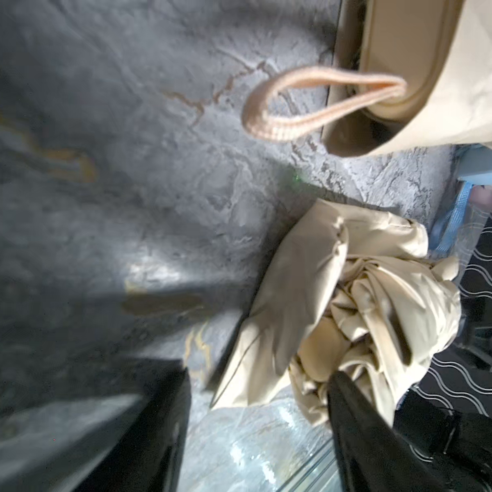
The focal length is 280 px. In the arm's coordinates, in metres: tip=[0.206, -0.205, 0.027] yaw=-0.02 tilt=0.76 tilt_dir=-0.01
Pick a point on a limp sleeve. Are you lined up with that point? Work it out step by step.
Limp sleeve: at (276, 315)
Going straight down, the gripper lands at: (234, 362)
Offset right in the picture ~ 0.015 m
Offset up in the picture ~ 0.017 m
Picture right, in the arm's axes = (cos(yaw), sin(yaw)) = (cos(-0.02), sin(-0.02)) = (1.000, -0.020)
Picture up, in the arm's axes = (-sin(yaw), cos(yaw)) = (0.020, 1.000)
Move = offset right * picture right + offset up * picture up = 0.015 * (1.000, -0.020) + 0.017 * (0.020, 1.000) = (0.015, 0.017) m
Target = tip + move = (0.206, -0.205) + (0.015, 0.017) = (0.221, -0.188) m
Length of the move = sqrt(0.015**2 + 0.017**2) = 0.023 m
Lined up (within 0.02 m)? 0.023 >= 0.02, so no
